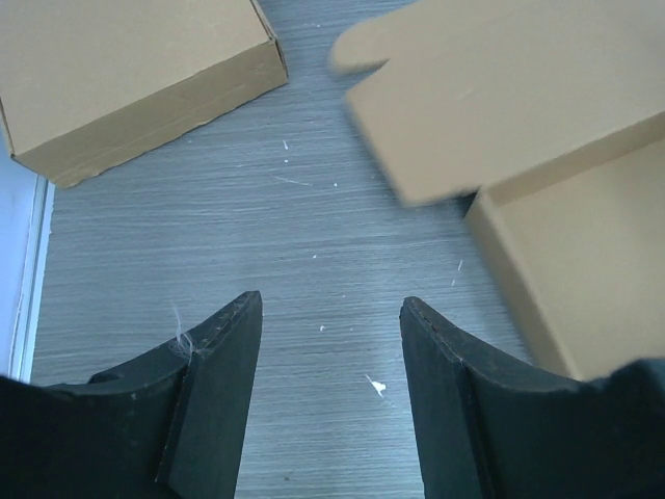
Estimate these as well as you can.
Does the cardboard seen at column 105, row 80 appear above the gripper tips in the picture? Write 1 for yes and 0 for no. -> 1.
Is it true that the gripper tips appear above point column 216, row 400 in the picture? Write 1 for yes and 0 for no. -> 1.
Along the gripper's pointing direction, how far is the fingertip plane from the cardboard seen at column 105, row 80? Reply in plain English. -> About 27.3 cm, forward only.
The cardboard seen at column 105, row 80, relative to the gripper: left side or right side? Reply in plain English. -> Left for the cardboard seen at column 105, row 80.
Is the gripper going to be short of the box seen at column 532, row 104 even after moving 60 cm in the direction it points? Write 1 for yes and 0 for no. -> 0
